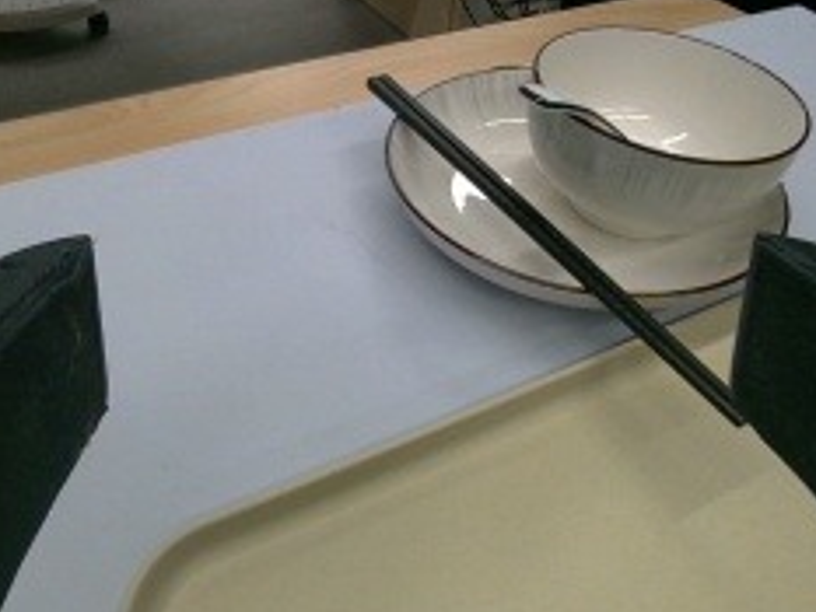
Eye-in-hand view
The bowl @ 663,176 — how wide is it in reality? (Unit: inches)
~4 inches
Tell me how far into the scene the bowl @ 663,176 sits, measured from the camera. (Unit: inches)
~11 inches
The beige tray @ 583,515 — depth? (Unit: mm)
~243 millimeters
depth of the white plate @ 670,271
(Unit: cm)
~32 centimeters
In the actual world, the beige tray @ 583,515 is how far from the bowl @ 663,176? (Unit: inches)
~5 inches
